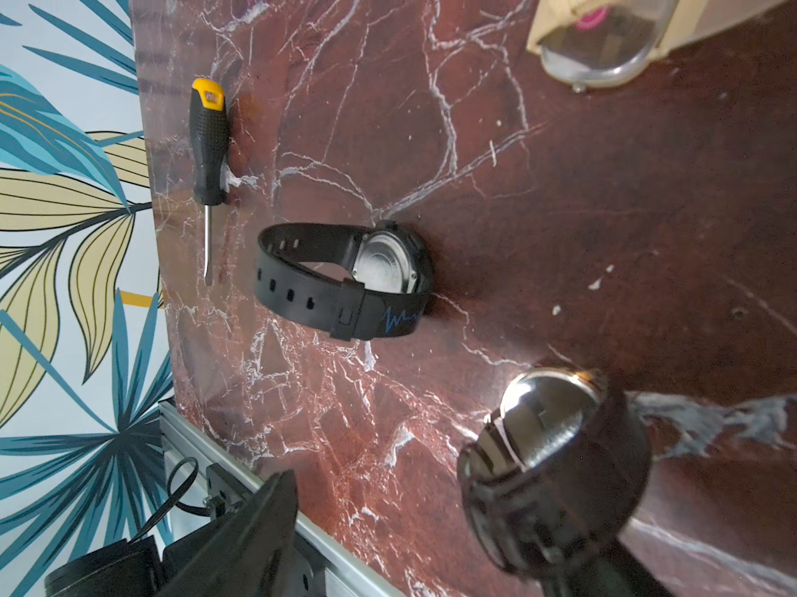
The real width of the dark watch is roughly 7.0 cm.
Comparing the dark watch and the black-and-yellow screwdriver, the smaller distance from the camera belongs to the dark watch.
